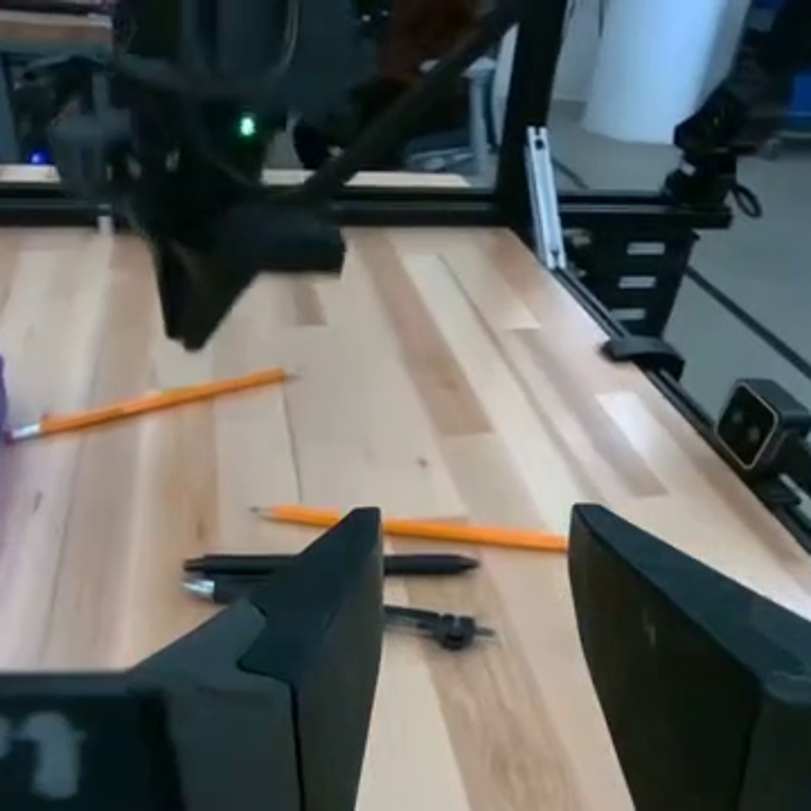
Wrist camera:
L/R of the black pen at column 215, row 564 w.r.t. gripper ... left
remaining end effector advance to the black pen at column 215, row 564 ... 210 mm
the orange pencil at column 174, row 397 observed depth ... 472 mm
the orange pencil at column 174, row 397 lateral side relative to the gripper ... left
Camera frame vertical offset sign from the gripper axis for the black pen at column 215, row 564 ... down
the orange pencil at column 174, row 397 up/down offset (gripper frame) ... down by 96 mm
